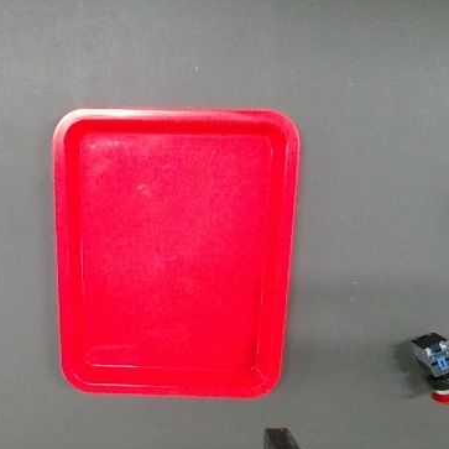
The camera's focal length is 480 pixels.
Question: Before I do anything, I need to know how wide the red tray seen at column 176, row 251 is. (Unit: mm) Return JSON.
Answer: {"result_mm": 269}

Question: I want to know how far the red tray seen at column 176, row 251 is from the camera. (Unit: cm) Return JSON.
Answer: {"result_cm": 56.8}

